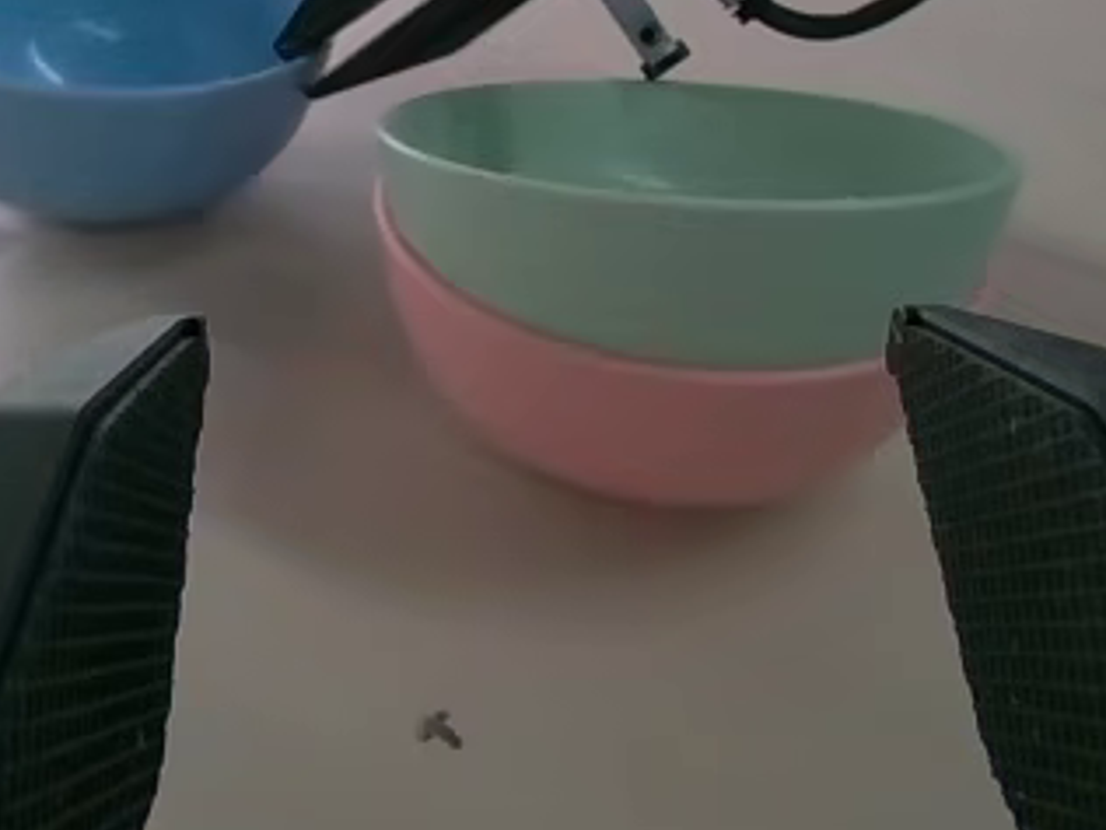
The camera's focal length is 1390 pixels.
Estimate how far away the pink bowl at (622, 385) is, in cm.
27.7
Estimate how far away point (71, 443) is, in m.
0.075
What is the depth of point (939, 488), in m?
0.098
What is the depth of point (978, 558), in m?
0.090
